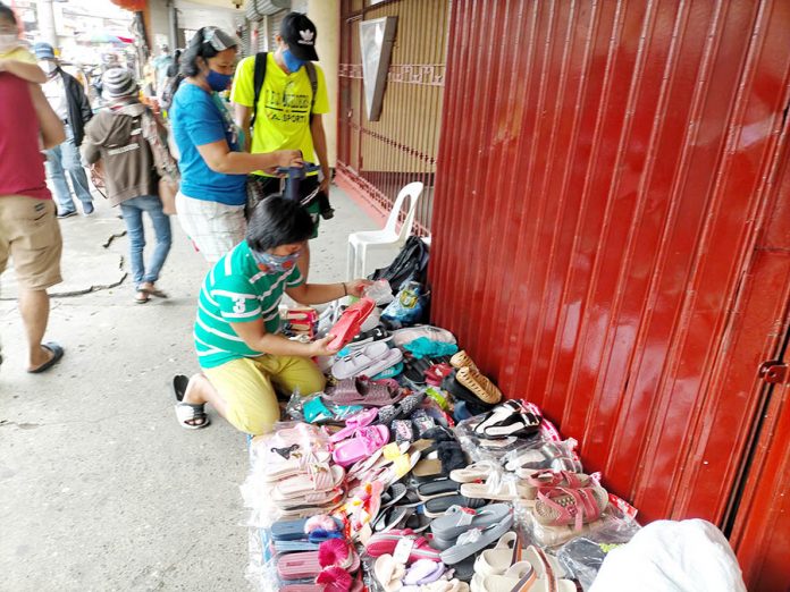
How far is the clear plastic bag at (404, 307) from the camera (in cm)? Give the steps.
Opposite edges: (422, 285), (392, 326)
Actual size across the view ≈ 33.0 cm
Size in pixels = sqrt((422 - 392)^2 + (326 - 285)^2) = 51 px
Focal length ≈ 550 px
Distance from the camera = focal length * actual size / size in pixels = 550 * 33.0 / 51 = 355.9 cm
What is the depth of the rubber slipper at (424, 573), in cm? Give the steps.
Opposite edges: (403, 579), (445, 568)
Actual size across the view ≈ 14.5 cm
Size in pixels = sqrt((445 - 403)^2 + (579 - 568)^2) = 43 px
Distance from the camera = focal length * actual size / size in pixels = 550 * 14.5 / 43 = 185.5 cm
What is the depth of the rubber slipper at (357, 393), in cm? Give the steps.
Opposite edges: (325, 390), (399, 393)
Actual size across the view ≈ 37.9 cm
Size in pixels = sqrt((399 - 325)^2 + (393 - 390)^2) = 74 px
Distance from the camera = focal length * actual size / size in pixels = 550 * 37.9 / 74 = 281.7 cm
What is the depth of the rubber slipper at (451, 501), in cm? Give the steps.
Opposite edges: (423, 512), (484, 500)
Actual size across the view ≈ 24.1 cm
Size in pixels = sqrt((484 - 423)^2 + (512 - 500)^2) = 62 px
Distance from the camera = focal length * actual size / size in pixels = 550 * 24.1 / 62 = 213.8 cm
